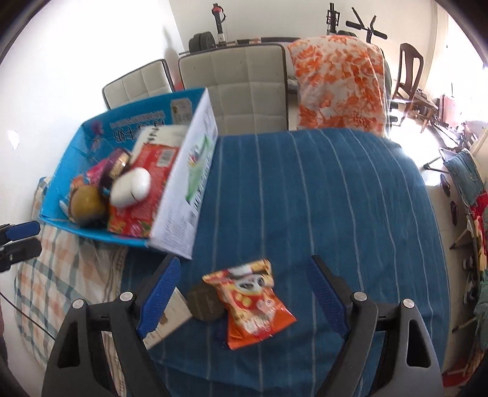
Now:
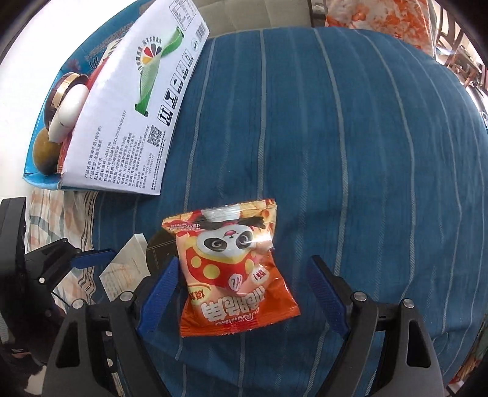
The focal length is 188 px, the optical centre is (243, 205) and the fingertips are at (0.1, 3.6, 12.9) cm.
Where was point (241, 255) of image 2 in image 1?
[261, 290]
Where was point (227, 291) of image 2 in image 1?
[256, 311]
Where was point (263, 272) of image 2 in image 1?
[270, 300]
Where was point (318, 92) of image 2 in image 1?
[295, 192]
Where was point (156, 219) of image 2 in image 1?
[189, 277]
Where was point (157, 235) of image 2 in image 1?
[193, 287]
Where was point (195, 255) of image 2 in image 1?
[238, 293]
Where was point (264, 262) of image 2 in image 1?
[269, 295]
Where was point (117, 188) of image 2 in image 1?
[175, 252]
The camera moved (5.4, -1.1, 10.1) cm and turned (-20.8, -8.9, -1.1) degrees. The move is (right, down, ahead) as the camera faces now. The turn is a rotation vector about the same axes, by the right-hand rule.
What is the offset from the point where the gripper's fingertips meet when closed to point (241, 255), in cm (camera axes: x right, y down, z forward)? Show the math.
In image 1: (261, 290)
Lens distortion: small
Corrected for the turn = (261, 290) rotated by (20.8, 8.9, 1.1) degrees = (288, 218)
Disparity in x = 288 - 241 = 47 px
Pixels from centre = 288 - 243 = 45 px
Depth = (focal length × move right - pixels from centre × move ahead) / disparity = (188 × 5.4 - 45 × 10.1) / 47 = (1015.2 - 454.5) / 47 = 560.7 / 47 = 11.9 cm
Right of the camera = (x - centre x) × depth / focal length = (241 - 243) × 11.9 / 188 = -0.1 cm
Down from the camera = (y - centre y) × depth / focal length = (255 - 205) × 11.9 / 188 = 3.2 cm
From the fingertips = (right, down, depth) - fingertips = (-0.1, 3.2, 11.9) - (0.1, 3.6, 12.9) = (-0.2, -0.4, -1.0) cm
Would the fingertips close on that exact spot? yes
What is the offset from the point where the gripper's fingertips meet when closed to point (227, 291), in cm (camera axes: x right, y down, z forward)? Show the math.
In image 1: (256, 311)
Lens distortion: too large to triangulate
Depth ≈ 12.1 cm
Right of the camera ≈ -1.1 cm
Down from the camera ≈ 5.9 cm
From the fingertips = (right, down, depth) - fingertips = (-1.1, 5.9, 12.1) - (0.1, 3.6, 12.9) = (-1.2, 2.3, -0.8) cm
Would the fingertips close on that exact spot? no
